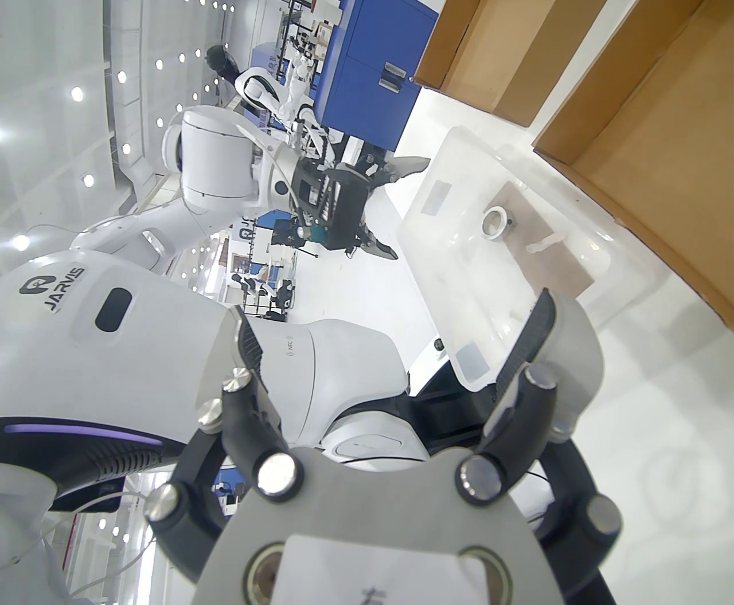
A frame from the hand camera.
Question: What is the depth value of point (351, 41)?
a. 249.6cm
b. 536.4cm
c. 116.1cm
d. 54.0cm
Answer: c. 116.1cm

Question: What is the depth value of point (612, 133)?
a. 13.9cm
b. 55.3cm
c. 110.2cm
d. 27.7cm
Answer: d. 27.7cm

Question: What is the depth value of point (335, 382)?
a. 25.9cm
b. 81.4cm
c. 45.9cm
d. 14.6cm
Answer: c. 45.9cm

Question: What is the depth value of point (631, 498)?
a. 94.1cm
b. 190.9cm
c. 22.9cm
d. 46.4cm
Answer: c. 22.9cm

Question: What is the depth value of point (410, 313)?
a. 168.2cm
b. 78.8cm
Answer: a. 168.2cm

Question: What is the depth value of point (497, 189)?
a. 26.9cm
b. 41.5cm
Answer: b. 41.5cm

